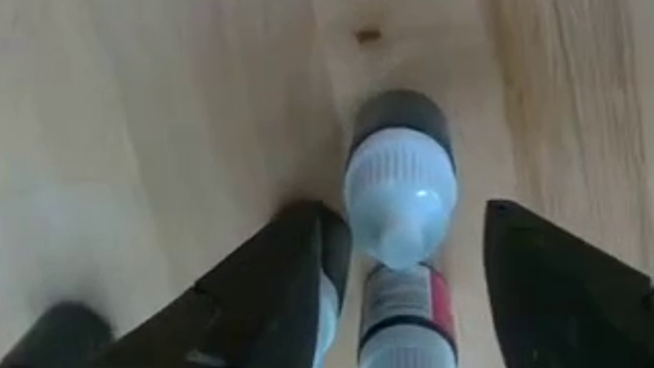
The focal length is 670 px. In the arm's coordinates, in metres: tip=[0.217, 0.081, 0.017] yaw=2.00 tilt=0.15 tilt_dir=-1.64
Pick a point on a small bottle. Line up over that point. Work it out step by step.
Small bottle: pixel (407, 322)
Going straight down, the gripper lands at: (416, 237)
Error right in the picture ≈ -0.001 m
Error up in the picture ≈ -0.018 m
Picture right, in the arm's axes = (cos(yaw), sin(yaw)) = (cos(2.00), sin(2.00)) = (-0.416, 0.909)
Picture up, in the arm's axes = (-sin(yaw), cos(yaw)) = (-0.909, -0.416)
Move = error right · picture right + error up · picture up = -0.001 · (-0.416, 0.909) + (-0.018) · (-0.909, -0.416) = (0.017, 0.007) m
Target = tip + move = (0.217, 0.081) + (0.017, 0.007) = (0.234, 0.088) m
Distance to move = √(0.017² + 0.007²) = 0.018 m
Already lined up (within 0.02 m)? 0.018 < 0.02, so yes
